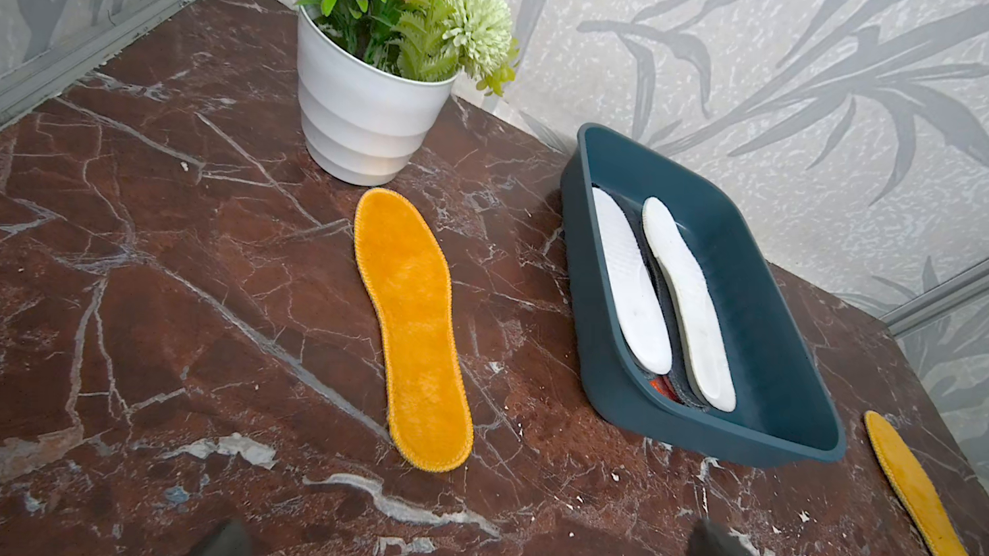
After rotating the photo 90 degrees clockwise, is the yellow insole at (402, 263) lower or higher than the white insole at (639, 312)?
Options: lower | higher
higher
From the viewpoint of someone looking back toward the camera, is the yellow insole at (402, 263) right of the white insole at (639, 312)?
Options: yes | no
yes
